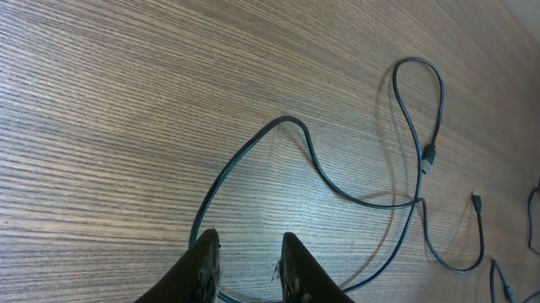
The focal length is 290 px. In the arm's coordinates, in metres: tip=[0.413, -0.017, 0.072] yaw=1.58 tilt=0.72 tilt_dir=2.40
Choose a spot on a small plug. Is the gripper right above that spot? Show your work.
Small plug: at (429, 153)
Where the gripper would land: (174, 206)
Offset right in the picture ≈ 0.276 m
Offset up in the picture ≈ 0.035 m
Picture right, in the arm's axes = (cos(yaw), sin(yaw)) = (cos(1.58), sin(1.58)) = (-0.009, 1.000)
Picture up, in the arm's axes = (-sin(yaw), cos(yaw)) = (-1.000, -0.009)
Move = offset right * picture right + offset up * picture up = 0.276 * (-0.009, 1.000) + 0.035 * (-1.000, -0.009) = (-0.037, 0.276) m
New position = tip + move = (0.413, -0.017) + (-0.037, 0.276) = (0.376, 0.259) m
Length of the move = sqrt((-0.037)^2 + 0.276^2) = 0.278 m
Lined up (within 0.02 m)? 0.278 >= 0.02, so no
